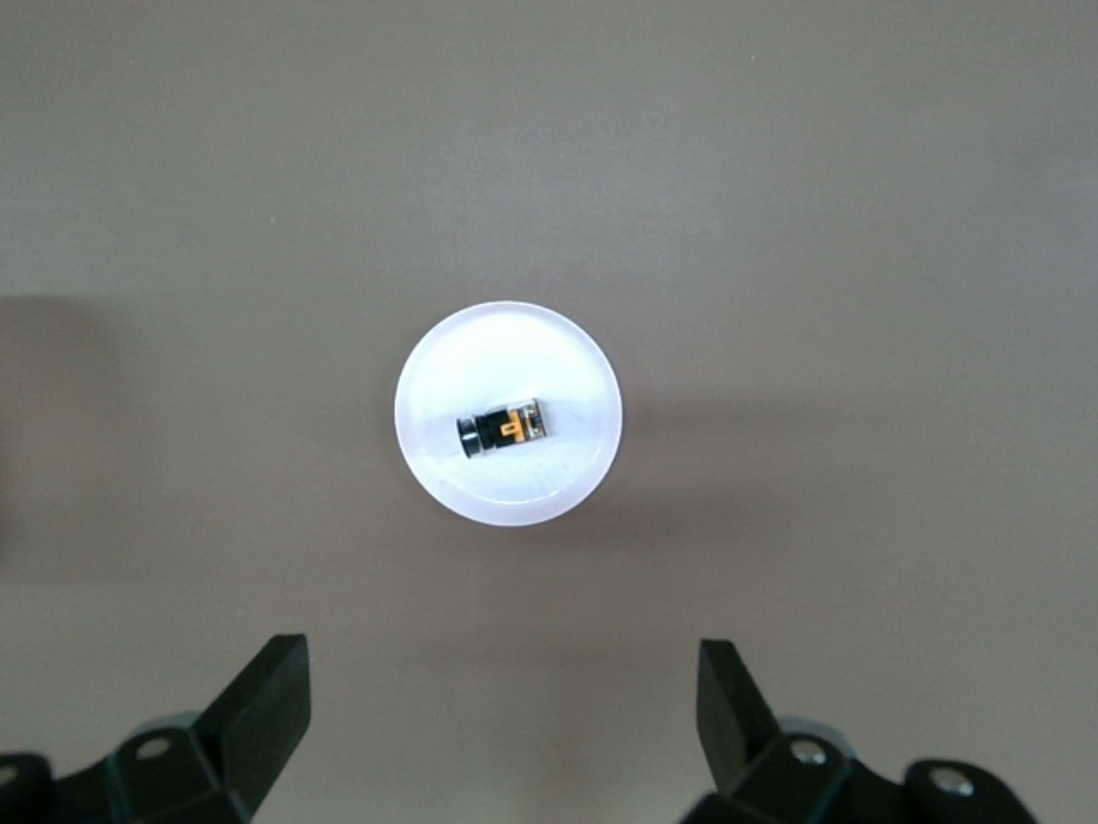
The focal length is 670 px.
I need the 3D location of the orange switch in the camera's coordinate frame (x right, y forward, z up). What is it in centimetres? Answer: (-4.0, 52.0, -1.2)
